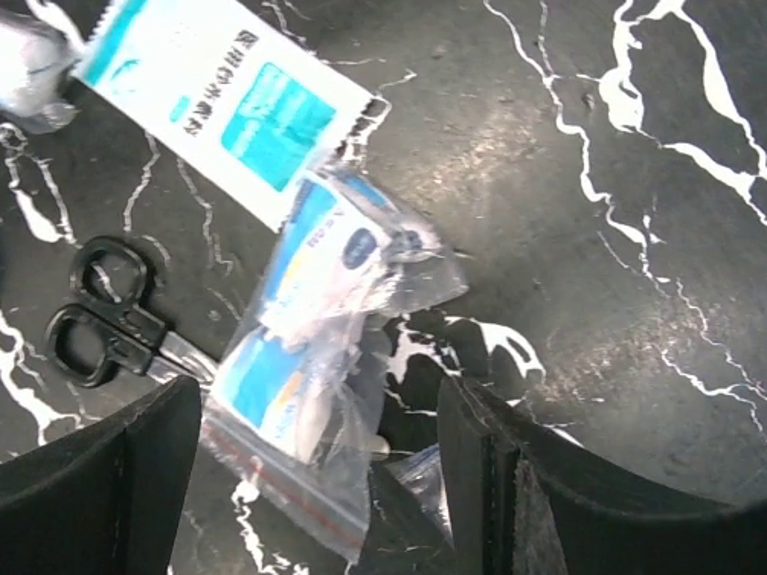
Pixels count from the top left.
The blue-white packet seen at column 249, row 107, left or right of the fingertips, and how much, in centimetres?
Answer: Left 2.7 cm
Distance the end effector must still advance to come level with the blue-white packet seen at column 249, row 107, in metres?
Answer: About 0.116 m
